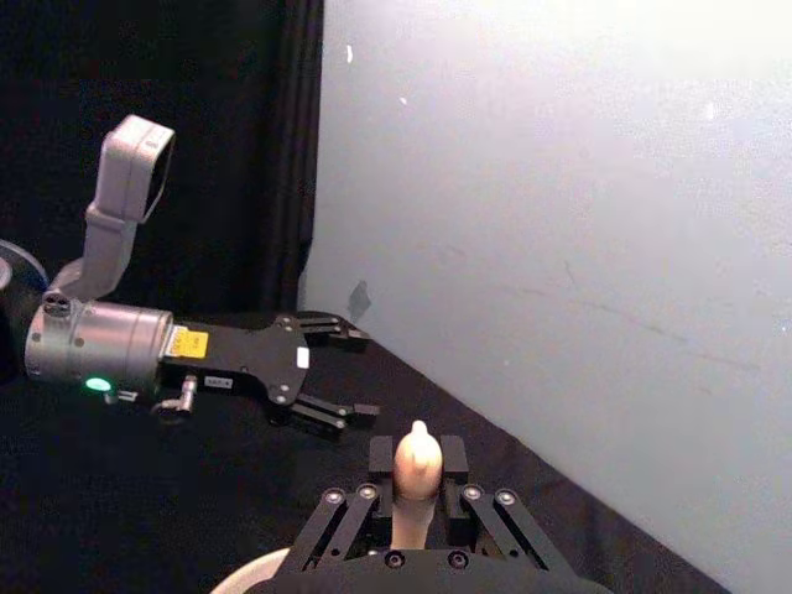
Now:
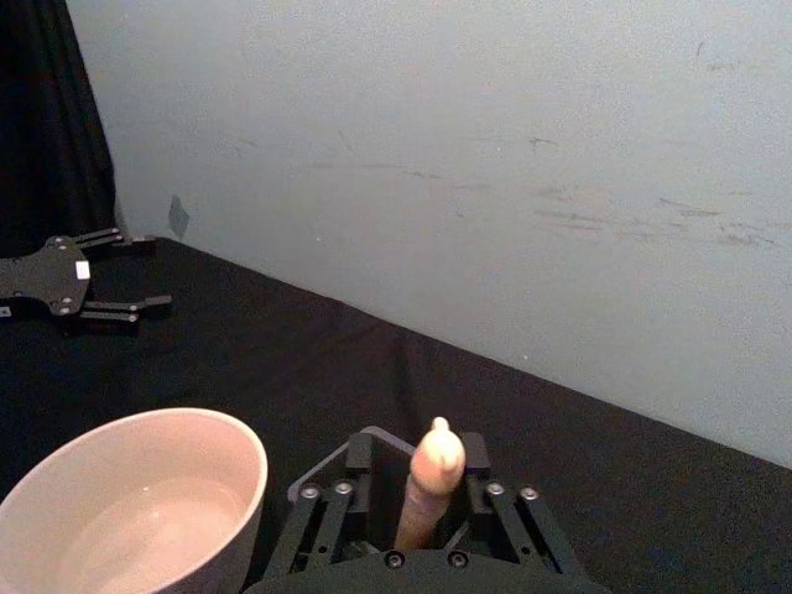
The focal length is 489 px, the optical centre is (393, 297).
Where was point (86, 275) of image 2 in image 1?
[305, 364]
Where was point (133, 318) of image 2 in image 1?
[340, 424]
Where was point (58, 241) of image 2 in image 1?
[285, 321]
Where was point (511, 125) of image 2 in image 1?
out of view
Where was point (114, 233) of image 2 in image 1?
[333, 323]
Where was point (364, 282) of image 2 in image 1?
[550, 426]
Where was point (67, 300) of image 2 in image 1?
[284, 387]
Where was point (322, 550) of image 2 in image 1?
on the gripper
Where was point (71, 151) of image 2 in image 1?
[282, 220]
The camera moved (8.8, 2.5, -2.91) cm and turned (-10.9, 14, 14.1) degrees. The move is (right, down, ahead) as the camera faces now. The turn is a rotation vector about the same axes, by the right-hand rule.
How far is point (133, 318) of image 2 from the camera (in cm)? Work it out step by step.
Match in image 1: (340, 424)
Lens distortion: small
Without the rotation = (340, 424) rotated by (10.9, -14, -14.1) degrees = (241, 357)
Shift in x = 241 - 133 = 108 px
Pixels from centre = 241 - 393 = -152 px
Depth = (focal length * move right - pixels from centre * move ahead) / shift = (489 * 8.8 - (-152) * (-2.91)) / 108 = (4303.2 - 442.32) / 108 = 3860.88 / 108 = 35.7 cm
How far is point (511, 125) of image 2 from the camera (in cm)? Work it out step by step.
Match in image 1: out of view, so can't triangulate
Estimated depth ~ 41.7 cm
